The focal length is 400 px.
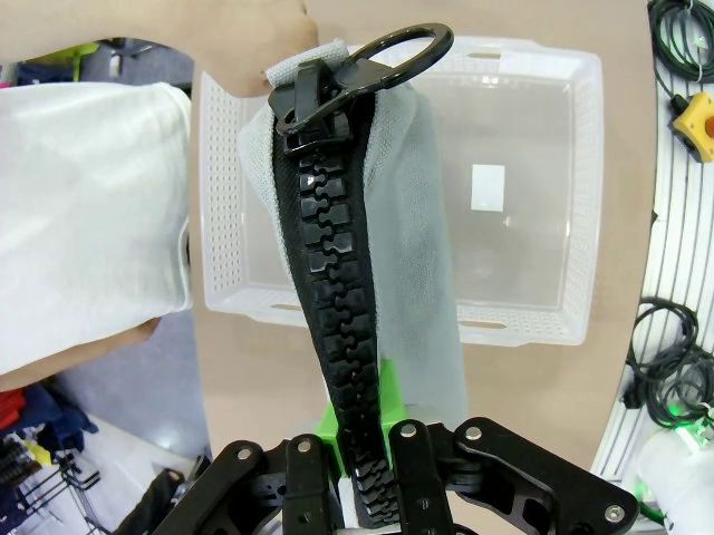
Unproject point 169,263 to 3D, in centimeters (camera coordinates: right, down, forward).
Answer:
(-30.2, -1.6, 59.6)

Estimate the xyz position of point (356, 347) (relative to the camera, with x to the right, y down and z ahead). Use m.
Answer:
(-0.001, 0.021, 0.114)

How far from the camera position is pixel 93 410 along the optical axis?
2.16 m

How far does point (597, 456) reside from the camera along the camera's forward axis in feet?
1.89

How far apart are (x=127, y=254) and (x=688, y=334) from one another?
867mm

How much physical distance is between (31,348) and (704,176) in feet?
3.24

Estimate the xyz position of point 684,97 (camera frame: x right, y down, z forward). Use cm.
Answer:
(48.6, -26.4, 42.1)

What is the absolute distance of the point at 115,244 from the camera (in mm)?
498

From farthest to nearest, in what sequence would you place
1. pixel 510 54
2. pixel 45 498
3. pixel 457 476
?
pixel 45 498 → pixel 510 54 → pixel 457 476

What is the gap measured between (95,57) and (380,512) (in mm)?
2267

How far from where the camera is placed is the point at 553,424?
458 mm

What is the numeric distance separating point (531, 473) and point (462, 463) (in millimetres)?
20

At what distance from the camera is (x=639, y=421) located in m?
0.54

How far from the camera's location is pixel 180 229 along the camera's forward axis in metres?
0.60

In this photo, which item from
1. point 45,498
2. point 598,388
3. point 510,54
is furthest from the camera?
point 45,498

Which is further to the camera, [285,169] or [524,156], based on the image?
[524,156]

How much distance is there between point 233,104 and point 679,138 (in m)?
0.63

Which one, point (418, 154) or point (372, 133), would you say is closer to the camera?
point (372, 133)

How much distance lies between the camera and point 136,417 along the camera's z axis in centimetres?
200.5

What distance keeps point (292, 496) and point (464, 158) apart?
1.323 ft

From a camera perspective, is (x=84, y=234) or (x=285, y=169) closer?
(x=285, y=169)

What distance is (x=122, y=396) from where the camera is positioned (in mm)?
2003

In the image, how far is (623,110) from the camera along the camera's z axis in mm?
362
